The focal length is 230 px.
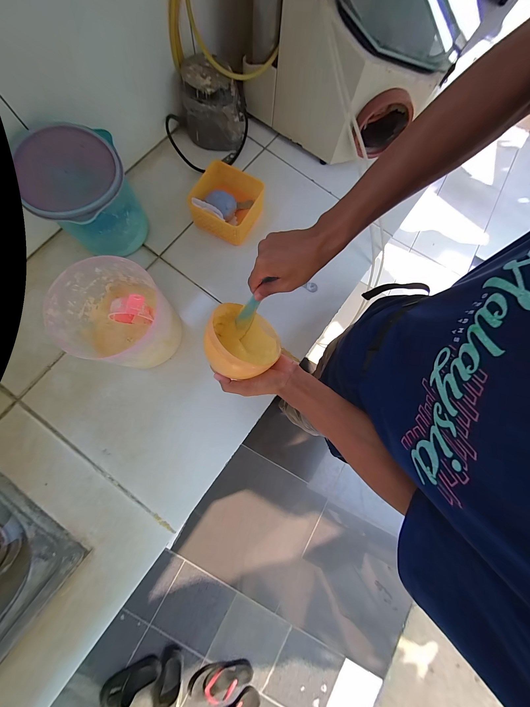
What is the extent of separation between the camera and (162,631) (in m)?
1.07

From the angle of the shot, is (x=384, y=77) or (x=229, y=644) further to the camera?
(x=229, y=644)

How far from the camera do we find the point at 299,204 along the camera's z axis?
1.946ft

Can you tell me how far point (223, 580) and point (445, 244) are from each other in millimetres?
2338

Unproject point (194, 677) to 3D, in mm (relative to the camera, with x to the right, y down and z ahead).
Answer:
(-318, 1461, 1054)

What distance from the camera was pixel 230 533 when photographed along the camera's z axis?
117.1 centimetres

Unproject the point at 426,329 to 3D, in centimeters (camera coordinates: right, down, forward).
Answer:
(19.0, -2.8, 27.5)

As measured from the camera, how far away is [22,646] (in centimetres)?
38.1

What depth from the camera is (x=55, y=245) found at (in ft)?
1.71

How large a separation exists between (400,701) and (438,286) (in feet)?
7.24

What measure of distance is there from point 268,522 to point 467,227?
2.19 m

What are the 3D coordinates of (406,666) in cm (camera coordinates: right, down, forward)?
(68.5, 151.7, 113.3)

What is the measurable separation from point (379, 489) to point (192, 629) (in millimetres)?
1428

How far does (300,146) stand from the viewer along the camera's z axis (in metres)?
0.60

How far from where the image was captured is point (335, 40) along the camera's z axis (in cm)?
39.8

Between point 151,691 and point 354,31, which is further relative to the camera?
point 151,691

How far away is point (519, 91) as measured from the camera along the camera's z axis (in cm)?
19.6

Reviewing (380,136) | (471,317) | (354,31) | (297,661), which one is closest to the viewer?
(471,317)

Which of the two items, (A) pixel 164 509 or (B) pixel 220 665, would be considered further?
(B) pixel 220 665

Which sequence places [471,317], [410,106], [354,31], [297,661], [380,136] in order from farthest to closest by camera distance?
[297,661]
[380,136]
[410,106]
[354,31]
[471,317]

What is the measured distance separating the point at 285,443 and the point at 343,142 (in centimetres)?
122.5

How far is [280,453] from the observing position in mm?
1264

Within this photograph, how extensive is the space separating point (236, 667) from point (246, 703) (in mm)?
124
